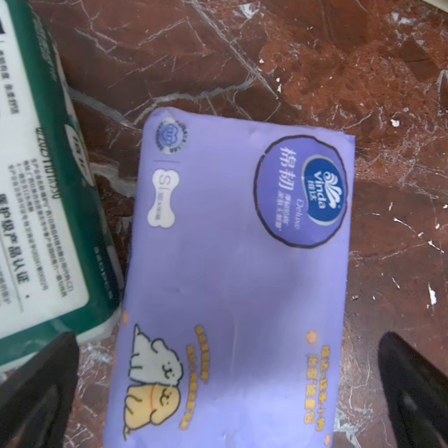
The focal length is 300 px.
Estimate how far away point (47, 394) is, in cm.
8.0
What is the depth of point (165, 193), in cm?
12.0
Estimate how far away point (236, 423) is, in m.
0.116
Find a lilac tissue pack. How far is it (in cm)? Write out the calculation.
Position in the image: (225, 373)
Opposite edges: (128, 276), (344, 304)
Size in pixels = sqrt((344 - 128)^2 + (304 - 276)^2) = 218 px
Physical size: about 9.2 cm
Distance from the camera = focal length * physical size / size in pixels = 300 * 9.2 / 218 = 12.7 cm
